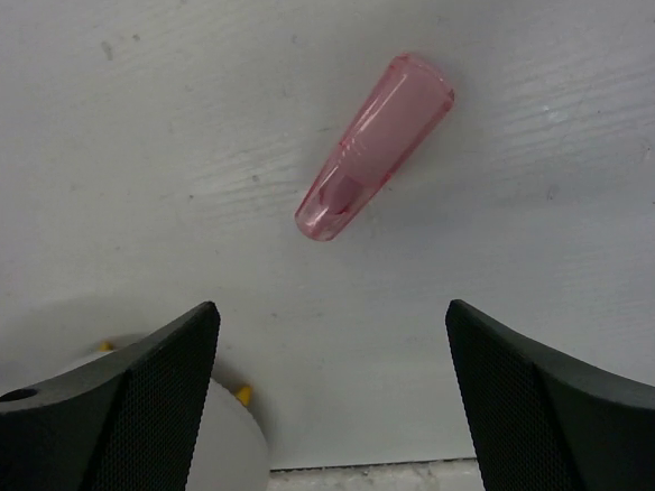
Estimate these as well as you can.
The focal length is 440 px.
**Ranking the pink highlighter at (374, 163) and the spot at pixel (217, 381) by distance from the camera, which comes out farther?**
spot at pixel (217, 381)

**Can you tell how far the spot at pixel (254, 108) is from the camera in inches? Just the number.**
7.2

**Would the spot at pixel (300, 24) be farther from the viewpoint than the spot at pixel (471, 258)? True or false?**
false

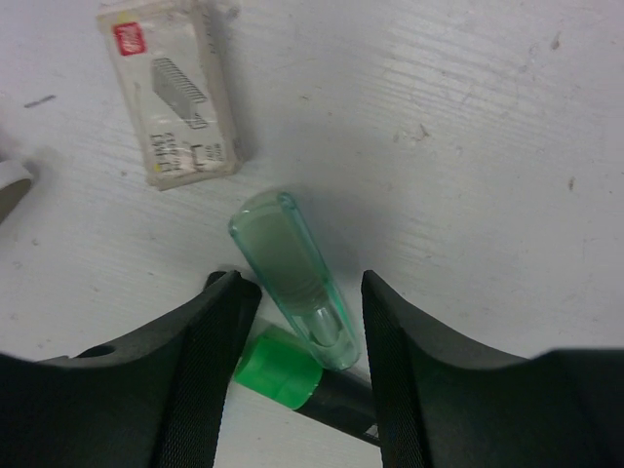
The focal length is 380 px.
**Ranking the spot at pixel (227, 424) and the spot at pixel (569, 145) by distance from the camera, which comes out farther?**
spot at pixel (227, 424)

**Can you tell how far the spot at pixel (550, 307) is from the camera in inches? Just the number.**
6.3

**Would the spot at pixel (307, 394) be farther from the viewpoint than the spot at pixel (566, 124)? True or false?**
true

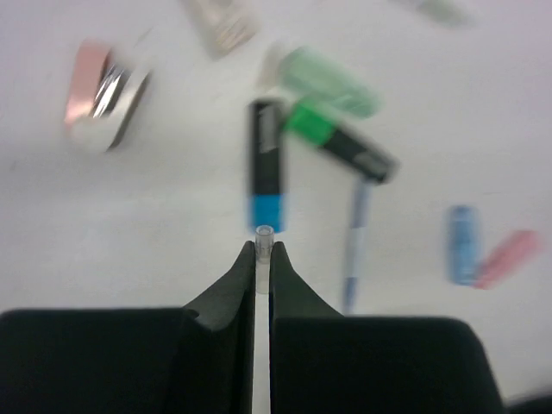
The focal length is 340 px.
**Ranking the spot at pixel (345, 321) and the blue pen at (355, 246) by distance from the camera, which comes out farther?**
blue pen at (355, 246)

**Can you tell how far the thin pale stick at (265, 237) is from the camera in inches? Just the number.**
5.6

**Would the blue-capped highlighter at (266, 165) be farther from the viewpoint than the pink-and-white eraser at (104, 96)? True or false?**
true

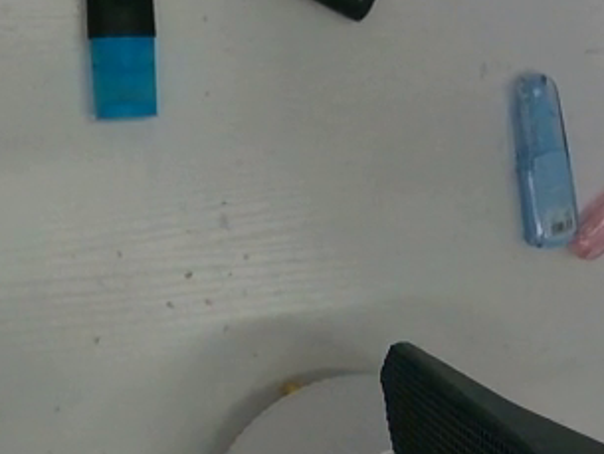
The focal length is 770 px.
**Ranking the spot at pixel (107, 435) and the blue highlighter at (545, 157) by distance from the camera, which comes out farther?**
blue highlighter at (545, 157)

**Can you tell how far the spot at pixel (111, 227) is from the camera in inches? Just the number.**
13.0

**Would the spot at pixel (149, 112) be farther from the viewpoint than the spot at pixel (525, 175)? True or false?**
false

